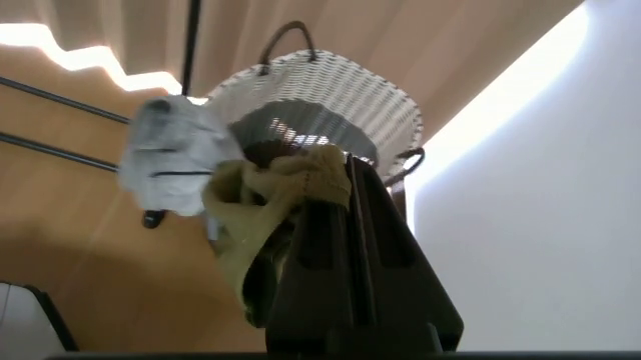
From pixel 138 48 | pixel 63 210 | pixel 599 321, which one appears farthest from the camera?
pixel 138 48

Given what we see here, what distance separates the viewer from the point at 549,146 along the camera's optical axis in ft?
2.198

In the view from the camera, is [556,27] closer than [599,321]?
No

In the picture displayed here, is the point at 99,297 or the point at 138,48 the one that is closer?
the point at 99,297

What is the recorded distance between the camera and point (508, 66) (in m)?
0.790

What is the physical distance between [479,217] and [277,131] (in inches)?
20.92

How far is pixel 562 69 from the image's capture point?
2.198 ft

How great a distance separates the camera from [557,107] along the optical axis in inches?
26.35

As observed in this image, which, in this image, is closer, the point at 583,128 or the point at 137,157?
the point at 137,157

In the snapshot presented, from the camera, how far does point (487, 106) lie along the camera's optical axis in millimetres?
822

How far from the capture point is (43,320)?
493 millimetres

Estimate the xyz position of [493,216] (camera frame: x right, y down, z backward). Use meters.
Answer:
(0.406, 0.081, -0.757)

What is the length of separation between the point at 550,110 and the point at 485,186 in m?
0.213

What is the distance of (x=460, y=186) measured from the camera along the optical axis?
2.823 ft

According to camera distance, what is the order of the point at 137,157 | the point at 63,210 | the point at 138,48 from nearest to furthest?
the point at 137,157 → the point at 63,210 → the point at 138,48

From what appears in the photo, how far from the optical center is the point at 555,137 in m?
0.663

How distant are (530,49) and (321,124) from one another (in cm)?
51.0

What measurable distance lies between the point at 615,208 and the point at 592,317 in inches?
7.38

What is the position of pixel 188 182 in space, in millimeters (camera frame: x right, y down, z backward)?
(-173, 1, -434)

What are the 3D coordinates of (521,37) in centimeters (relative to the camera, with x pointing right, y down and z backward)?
(45.6, -32.6, -72.8)

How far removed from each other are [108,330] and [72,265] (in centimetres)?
15.2

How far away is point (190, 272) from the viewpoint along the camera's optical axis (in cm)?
74.4

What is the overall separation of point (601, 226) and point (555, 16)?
43.7cm
